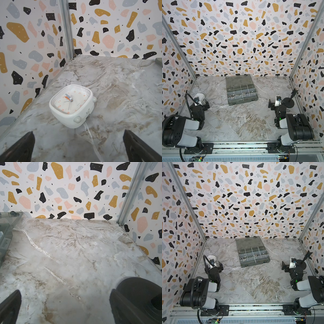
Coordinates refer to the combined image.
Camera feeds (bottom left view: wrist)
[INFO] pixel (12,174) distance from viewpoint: 34.6cm
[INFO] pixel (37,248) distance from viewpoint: 26.8cm
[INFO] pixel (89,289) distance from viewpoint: 20.3cm
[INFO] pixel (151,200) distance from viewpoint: 38.3cm
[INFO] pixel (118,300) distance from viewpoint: 8.6cm
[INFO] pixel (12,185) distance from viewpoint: 36.8cm
